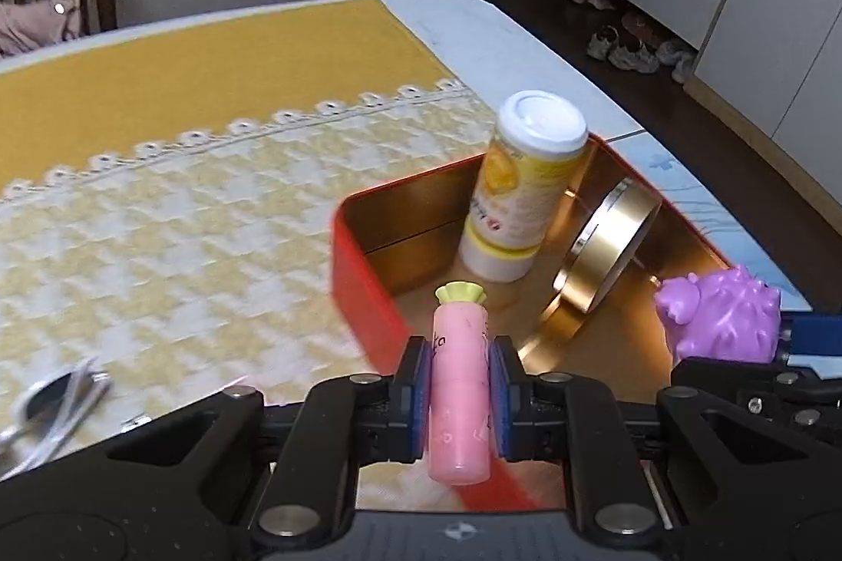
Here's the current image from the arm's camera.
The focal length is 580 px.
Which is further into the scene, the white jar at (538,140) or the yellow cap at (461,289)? The white jar, it's more distant.
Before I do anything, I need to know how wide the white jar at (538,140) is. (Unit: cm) The white jar at (538,140): about 4.3cm.
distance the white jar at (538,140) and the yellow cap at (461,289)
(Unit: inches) ~4.7in
